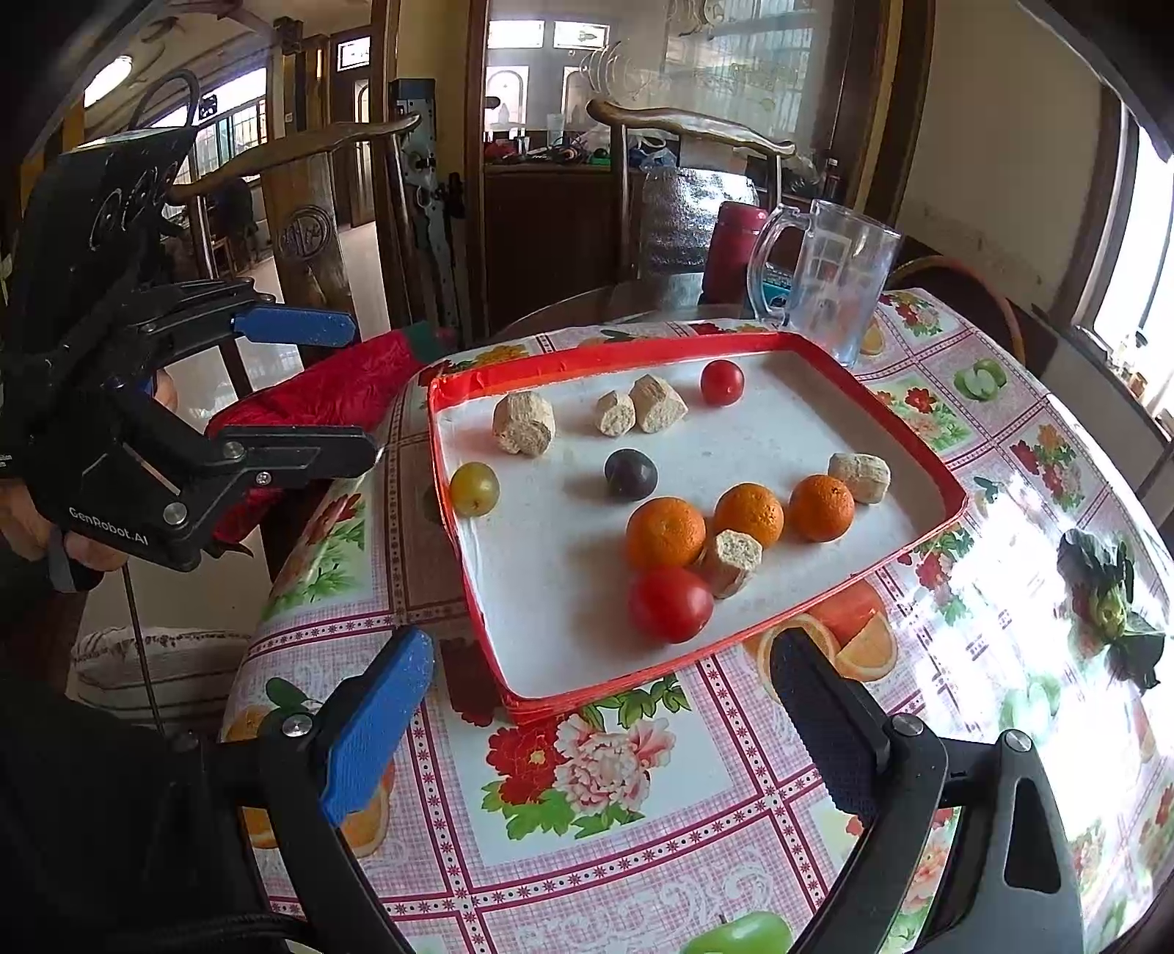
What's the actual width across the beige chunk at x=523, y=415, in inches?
Approximately 1.3 in
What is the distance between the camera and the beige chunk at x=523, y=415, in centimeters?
Approximately 23.0 cm
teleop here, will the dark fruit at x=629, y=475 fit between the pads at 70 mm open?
Yes
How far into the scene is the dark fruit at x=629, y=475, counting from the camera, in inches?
Approximately 8.9 in
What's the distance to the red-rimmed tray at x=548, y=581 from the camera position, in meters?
Approximately 0.202 m
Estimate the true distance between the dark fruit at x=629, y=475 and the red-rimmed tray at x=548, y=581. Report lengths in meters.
Approximately 0.067 m
